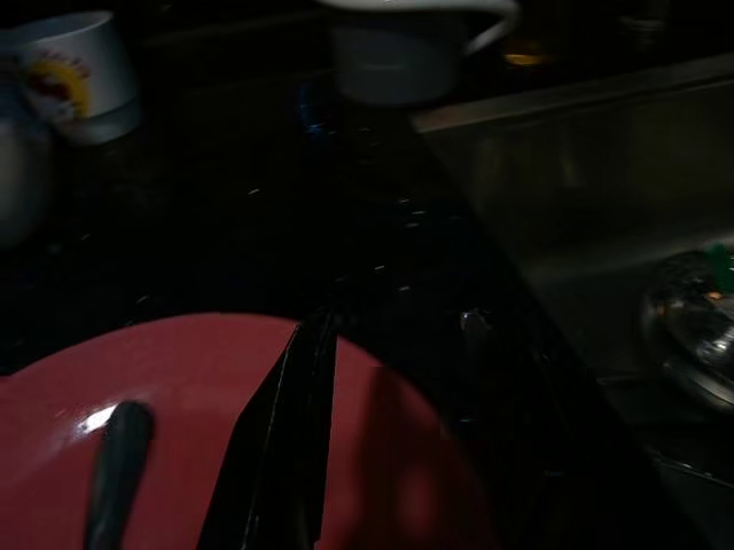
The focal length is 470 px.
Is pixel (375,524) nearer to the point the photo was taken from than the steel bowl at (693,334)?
yes
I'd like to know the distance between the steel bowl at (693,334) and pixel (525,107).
0.245 m
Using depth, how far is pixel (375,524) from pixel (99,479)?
0.101 m
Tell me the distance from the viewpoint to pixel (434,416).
0.161 m
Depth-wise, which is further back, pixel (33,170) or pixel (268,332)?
pixel (33,170)
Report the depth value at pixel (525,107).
0.419 m
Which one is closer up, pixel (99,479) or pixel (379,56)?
pixel (99,479)
